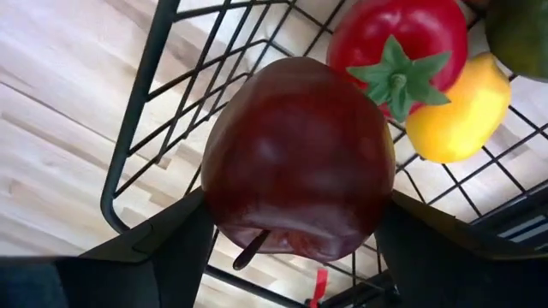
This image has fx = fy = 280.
How much is the width of the dark red round fruit? [mm] Return JSON. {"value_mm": 61}
